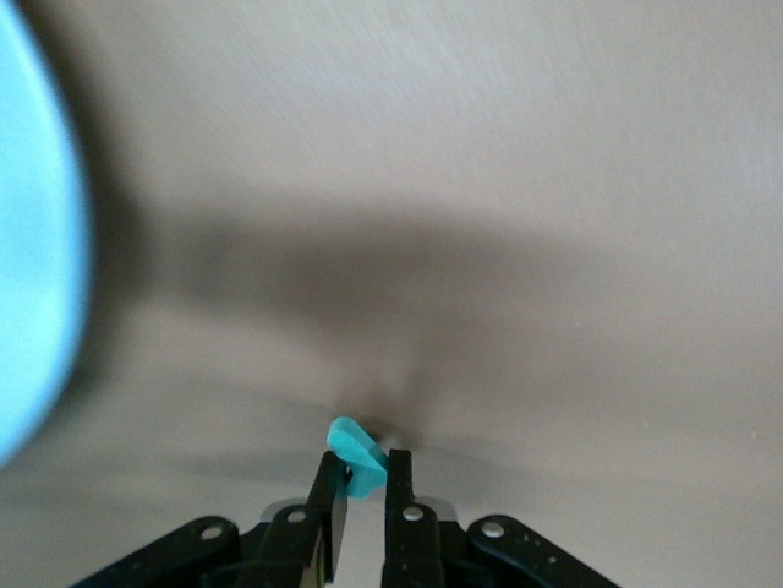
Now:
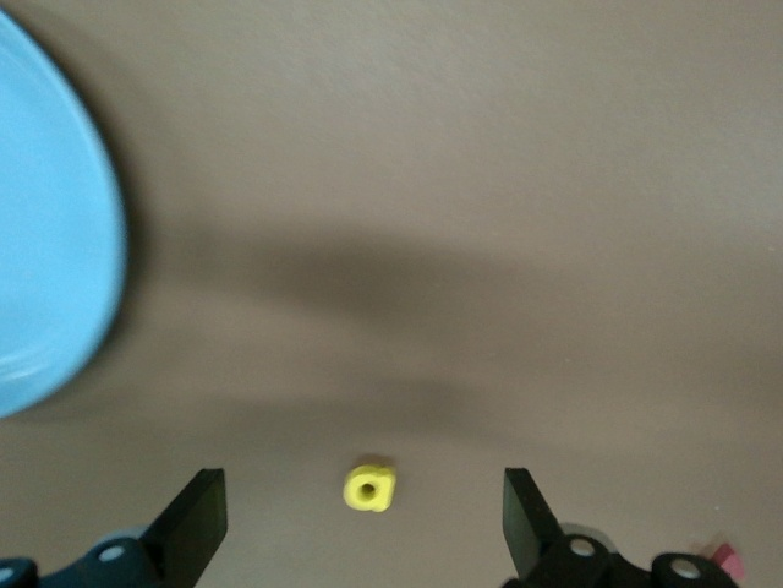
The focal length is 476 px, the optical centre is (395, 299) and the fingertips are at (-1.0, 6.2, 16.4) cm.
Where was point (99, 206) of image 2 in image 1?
[50, 178]
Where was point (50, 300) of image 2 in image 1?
out of view
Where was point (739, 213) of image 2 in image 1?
out of view
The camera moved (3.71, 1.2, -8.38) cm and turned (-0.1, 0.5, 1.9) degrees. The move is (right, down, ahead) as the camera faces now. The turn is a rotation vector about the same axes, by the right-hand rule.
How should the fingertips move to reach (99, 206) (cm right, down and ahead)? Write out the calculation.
In image 1: (50, 178)
Lens distortion: small
Corrected for the turn = (50, 178) rotated by (0.1, -0.5, -1.9) degrees = (40, 188)
Parallax in x = 40 − 99 = -59 px
Pixels from centre = 40 − 395 = -355 px
Depth = (focal length × move right − pixels from centre × move ahead) ÷ parallax = (476 × 3.71 − (-355) × (-8.38)) ÷ (-59) = (1765.96 − 2974.9) ÷ (-59) = -1208.94 ÷ (-59) = 20.5 cm
Right of the camera ≈ -12.9 cm
Down from the camera ≈ -4.0 cm
From the fingertips = (right, down, depth) − fingertips = (-12.9, -4.0, 20.5) − (-1.0, 6.2, 16.4) = (-11.9, -10.2, 4.1) cm
Between the fingers? no
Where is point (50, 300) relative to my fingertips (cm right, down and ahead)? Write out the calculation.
In image 1: out of view, so can't triangulate
Depth ≈ 21.9 cm
Right of the camera ≈ -16.1 cm
Down from the camera ≈ 0.1 cm
From the fingertips = (right, down, depth) − fingertips = (-16.1, 0.1, 21.9) − (-1.0, 6.2, 16.4) = (-15.1, -6.1, 5.5) cm
Between the fingers? no
